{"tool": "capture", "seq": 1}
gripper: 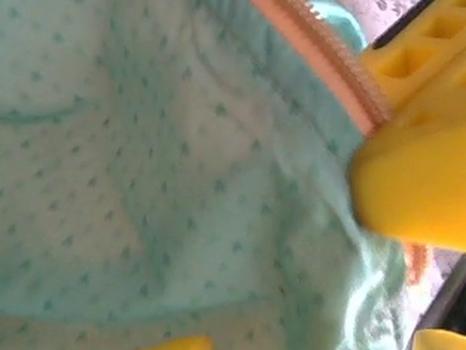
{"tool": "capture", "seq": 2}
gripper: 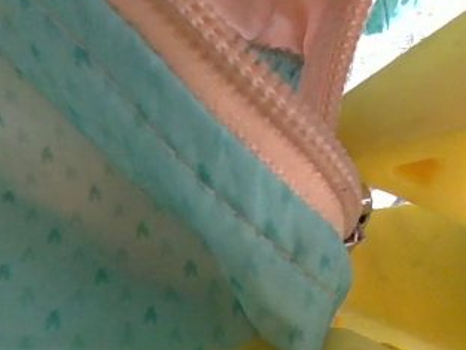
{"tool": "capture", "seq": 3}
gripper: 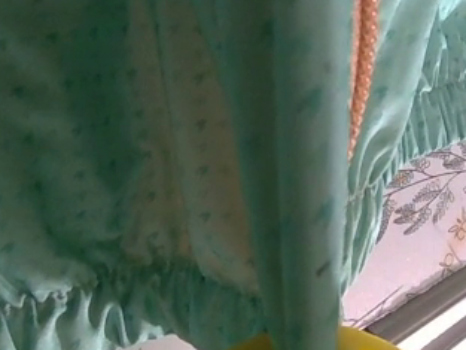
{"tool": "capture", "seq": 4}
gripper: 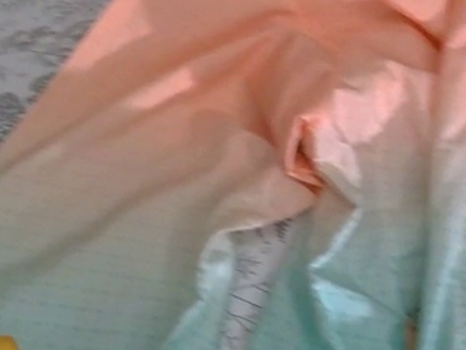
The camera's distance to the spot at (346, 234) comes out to 12 in.
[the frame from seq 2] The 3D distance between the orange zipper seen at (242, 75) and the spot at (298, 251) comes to 1 in.
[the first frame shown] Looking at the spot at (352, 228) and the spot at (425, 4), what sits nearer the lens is the spot at (352, 228).
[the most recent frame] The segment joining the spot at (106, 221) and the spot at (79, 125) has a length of 2 in.
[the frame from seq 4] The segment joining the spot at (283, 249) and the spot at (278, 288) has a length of 1 in.
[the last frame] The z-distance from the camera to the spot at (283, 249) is 13 in.
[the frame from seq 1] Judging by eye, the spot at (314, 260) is 4 in from the camera.
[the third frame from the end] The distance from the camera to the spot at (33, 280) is 5 in.
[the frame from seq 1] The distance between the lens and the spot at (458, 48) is 4 in.
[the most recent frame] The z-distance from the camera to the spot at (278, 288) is 12 in.
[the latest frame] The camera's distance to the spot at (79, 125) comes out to 13 in.
